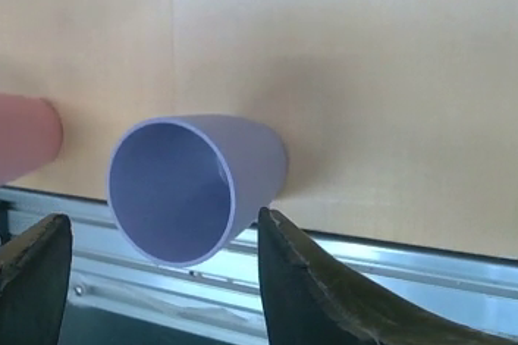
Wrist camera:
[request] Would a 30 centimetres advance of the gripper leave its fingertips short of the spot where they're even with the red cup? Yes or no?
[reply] no
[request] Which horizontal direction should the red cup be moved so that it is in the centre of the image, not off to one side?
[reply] right
